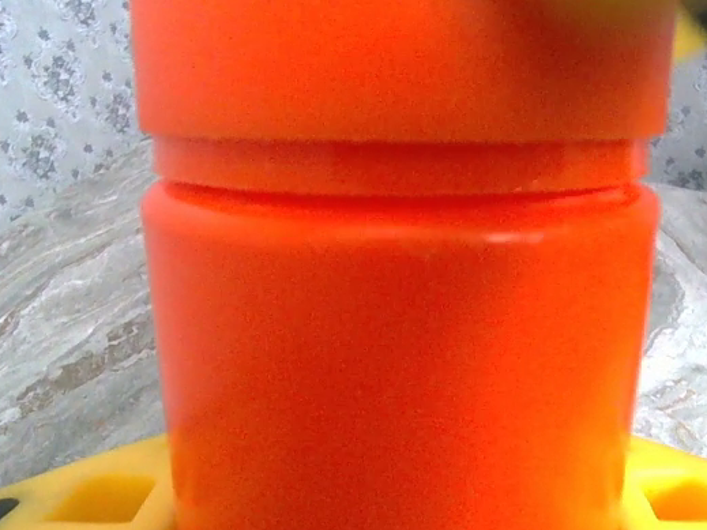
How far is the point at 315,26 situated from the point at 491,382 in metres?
0.032

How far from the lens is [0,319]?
45.1cm

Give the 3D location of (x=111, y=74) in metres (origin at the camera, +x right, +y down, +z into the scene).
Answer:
(-0.287, -0.226, 0.641)

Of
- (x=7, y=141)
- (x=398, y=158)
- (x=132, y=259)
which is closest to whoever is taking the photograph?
(x=398, y=158)

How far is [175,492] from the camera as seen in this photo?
2.46 inches

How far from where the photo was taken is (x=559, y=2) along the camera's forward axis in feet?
0.125

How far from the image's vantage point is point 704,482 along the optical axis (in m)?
0.064

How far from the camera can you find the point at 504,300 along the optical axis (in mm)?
43

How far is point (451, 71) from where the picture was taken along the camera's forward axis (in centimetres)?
3.9

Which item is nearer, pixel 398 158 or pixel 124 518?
pixel 398 158

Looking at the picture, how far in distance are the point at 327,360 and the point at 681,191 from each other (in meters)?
0.641

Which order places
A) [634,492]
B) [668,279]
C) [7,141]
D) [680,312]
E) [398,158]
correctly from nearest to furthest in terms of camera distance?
1. [398,158]
2. [634,492]
3. [680,312]
4. [668,279]
5. [7,141]

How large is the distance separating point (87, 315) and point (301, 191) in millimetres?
461

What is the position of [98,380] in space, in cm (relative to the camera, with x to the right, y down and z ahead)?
(-18.4, 8.4, 40.0)

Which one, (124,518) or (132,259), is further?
(132,259)

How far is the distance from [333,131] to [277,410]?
0.98 inches

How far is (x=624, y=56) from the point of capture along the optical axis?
0.041 m

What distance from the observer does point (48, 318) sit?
451mm

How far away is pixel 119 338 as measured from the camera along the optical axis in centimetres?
43.0

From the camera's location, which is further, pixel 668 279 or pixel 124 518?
pixel 668 279

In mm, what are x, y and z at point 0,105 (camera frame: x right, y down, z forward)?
(-346, -157, 537)

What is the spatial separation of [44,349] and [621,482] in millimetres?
455

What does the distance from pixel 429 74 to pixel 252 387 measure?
1.20 inches
